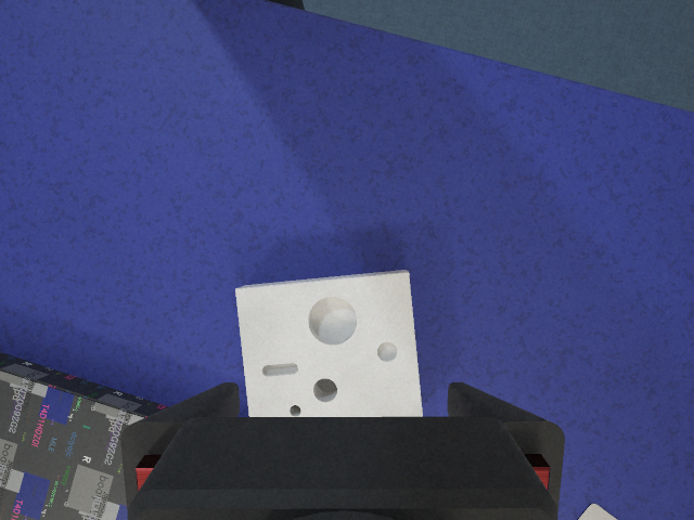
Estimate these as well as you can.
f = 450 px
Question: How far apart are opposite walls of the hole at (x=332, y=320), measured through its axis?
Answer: 1.0 in

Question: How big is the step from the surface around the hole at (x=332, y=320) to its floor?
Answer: 0.3 in

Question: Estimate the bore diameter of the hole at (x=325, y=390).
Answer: 0.5 in

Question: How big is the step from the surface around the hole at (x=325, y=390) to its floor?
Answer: 0.6 in

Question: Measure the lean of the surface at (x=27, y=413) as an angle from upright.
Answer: 90°

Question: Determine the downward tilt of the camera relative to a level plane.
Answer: 86°

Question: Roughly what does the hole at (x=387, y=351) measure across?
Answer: 0.4 in

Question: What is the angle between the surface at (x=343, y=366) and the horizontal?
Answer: 0°

